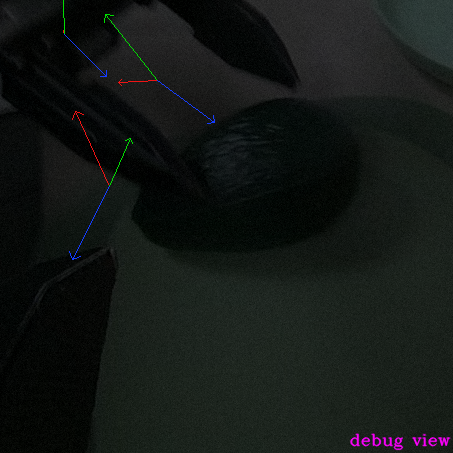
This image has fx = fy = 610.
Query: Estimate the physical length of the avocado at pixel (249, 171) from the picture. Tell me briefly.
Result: Somewhere around 8.6 cm.
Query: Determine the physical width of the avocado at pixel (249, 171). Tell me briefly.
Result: Approximately 5.0 cm.
